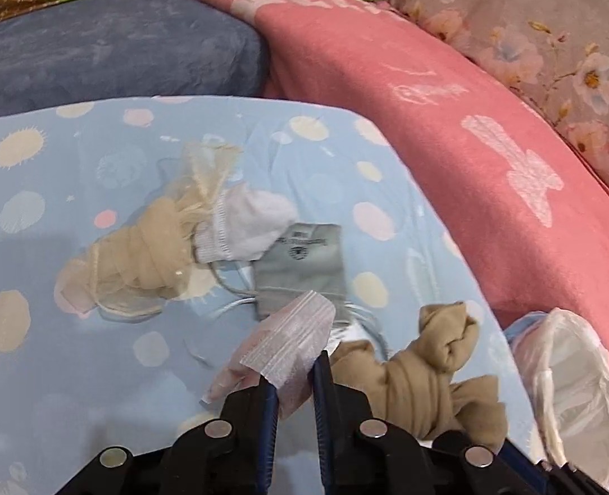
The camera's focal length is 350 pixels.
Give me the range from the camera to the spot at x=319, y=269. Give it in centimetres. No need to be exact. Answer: 27 centimetres.
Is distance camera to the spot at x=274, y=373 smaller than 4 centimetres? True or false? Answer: False.
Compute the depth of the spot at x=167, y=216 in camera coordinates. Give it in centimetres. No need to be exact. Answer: 21 centimetres.
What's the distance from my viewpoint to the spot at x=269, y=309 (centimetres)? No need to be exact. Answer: 24 centimetres.
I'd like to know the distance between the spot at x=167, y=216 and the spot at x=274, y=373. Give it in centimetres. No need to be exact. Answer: 15 centimetres.
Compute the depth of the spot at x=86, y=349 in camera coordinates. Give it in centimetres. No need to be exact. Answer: 19 centimetres.
